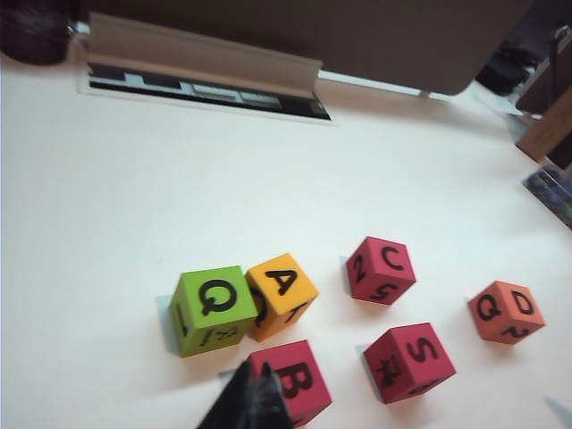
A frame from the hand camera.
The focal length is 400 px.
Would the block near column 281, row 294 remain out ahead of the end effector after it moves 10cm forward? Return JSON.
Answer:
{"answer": true}
